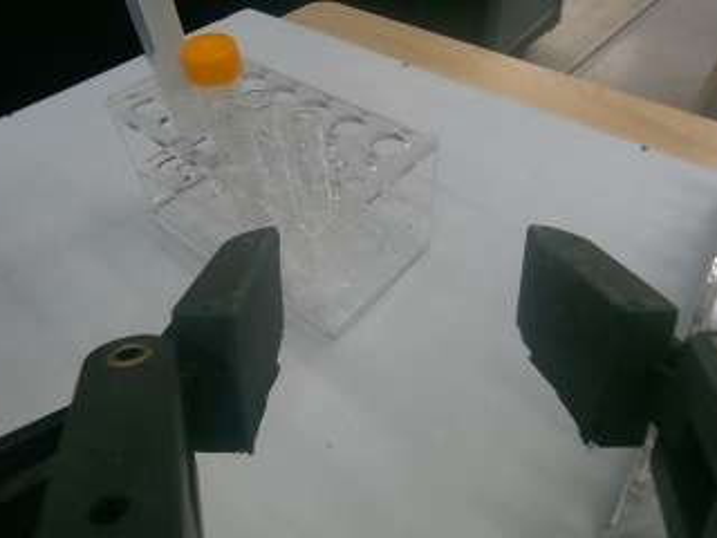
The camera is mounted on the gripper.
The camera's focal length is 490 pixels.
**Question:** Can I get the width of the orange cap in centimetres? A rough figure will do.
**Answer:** 2

